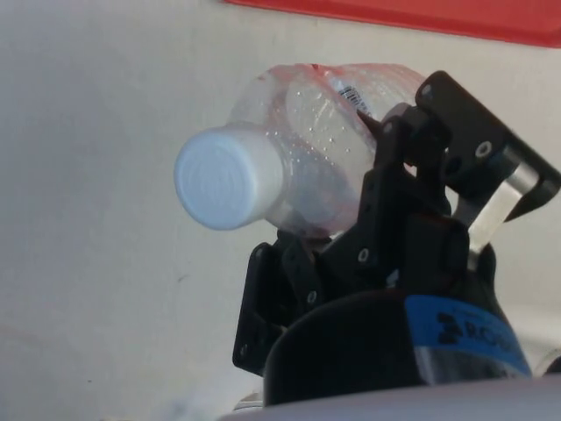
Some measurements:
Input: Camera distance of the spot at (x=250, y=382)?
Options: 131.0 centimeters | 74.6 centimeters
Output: 74.6 centimeters
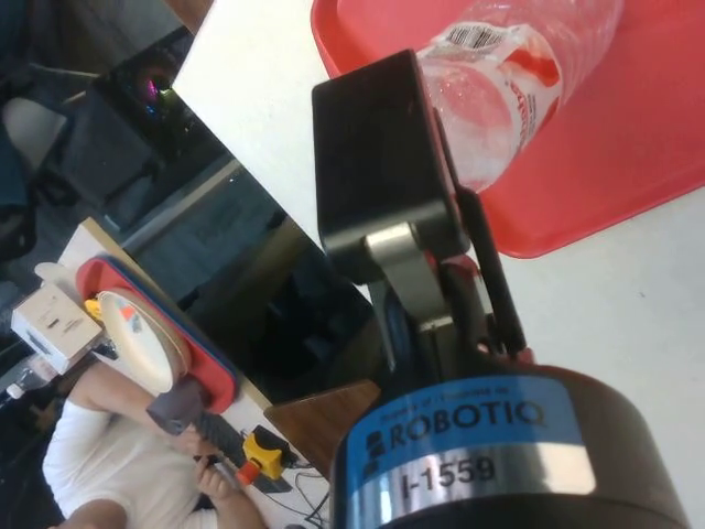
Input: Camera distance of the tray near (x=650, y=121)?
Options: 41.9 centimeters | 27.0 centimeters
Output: 41.9 centimeters
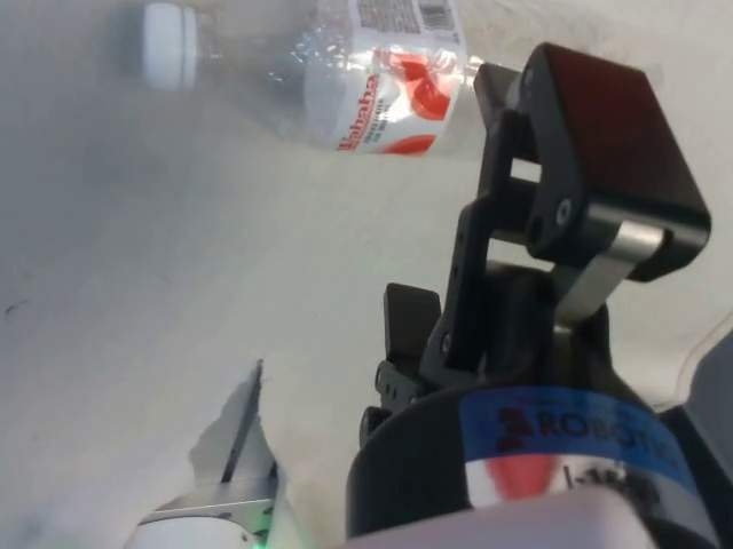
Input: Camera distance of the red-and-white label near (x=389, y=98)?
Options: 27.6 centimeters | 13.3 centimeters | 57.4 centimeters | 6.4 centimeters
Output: 27.6 centimeters
